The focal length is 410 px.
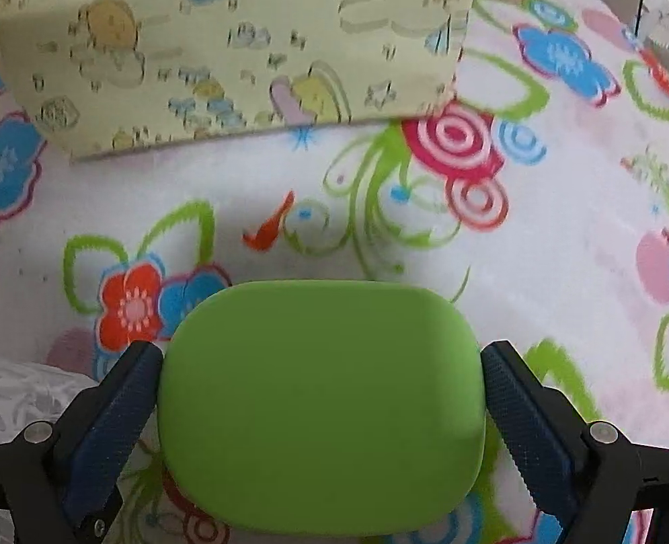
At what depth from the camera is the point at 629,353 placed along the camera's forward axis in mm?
147

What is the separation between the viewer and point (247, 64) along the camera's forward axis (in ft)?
0.463

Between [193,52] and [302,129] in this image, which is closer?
[193,52]

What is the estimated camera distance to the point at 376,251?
16.5cm

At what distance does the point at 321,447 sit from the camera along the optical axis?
0.099 meters

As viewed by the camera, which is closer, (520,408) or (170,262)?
(520,408)

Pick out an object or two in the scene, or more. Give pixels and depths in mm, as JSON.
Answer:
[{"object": "green case", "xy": [321, 413], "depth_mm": 102}, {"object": "yellow bin", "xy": [230, 40], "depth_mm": 129}, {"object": "flowered cloth", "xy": [559, 209], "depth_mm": 174}]

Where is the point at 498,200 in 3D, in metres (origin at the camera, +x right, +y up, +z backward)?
(0.075, 0.031, -0.176)

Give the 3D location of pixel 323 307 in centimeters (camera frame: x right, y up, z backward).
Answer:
(-0.3, -1.0, -11.3)

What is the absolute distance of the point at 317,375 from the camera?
0.345 ft

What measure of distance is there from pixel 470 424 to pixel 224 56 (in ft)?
0.484

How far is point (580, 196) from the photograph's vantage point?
178 millimetres

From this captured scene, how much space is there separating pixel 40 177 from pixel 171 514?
0.178 m

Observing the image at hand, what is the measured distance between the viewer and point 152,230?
0.166m

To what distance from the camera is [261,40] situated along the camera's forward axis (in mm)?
131

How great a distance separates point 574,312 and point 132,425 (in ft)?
0.548

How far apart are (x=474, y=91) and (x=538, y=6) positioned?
0.148 metres

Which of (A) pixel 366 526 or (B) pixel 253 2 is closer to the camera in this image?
(A) pixel 366 526
